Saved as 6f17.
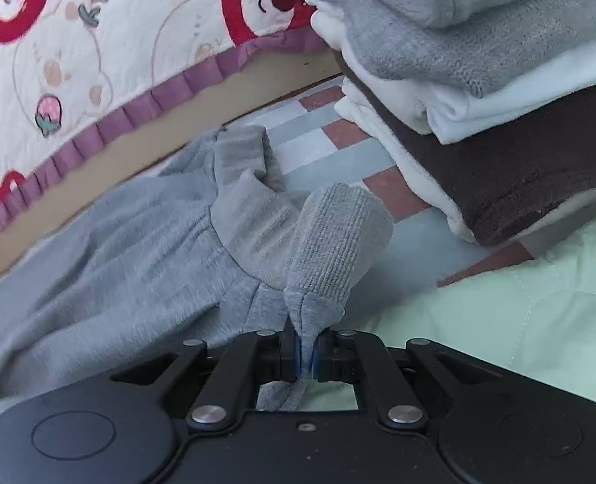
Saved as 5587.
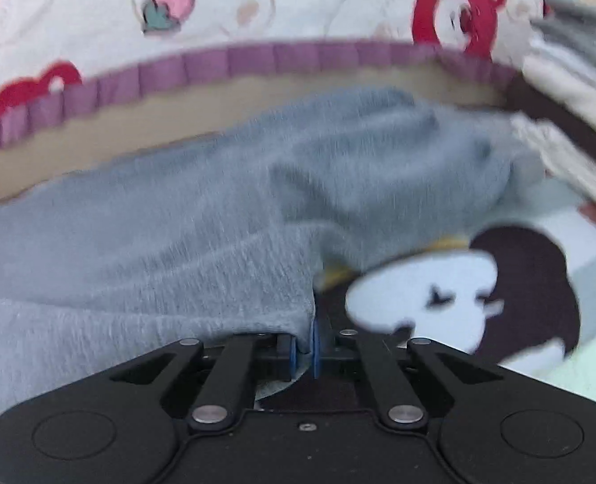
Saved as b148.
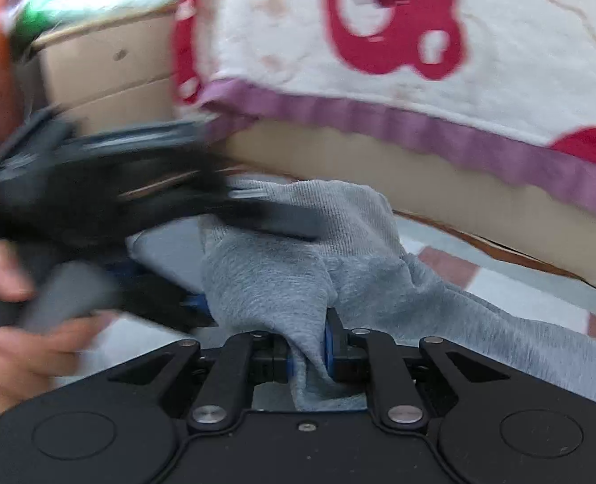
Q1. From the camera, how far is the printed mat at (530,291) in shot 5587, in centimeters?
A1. 20.6

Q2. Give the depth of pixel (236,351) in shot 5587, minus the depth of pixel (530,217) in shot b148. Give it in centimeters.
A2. -20.9

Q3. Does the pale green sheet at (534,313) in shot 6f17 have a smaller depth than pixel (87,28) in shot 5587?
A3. yes

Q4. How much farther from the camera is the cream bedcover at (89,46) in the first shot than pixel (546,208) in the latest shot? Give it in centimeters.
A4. 10.8

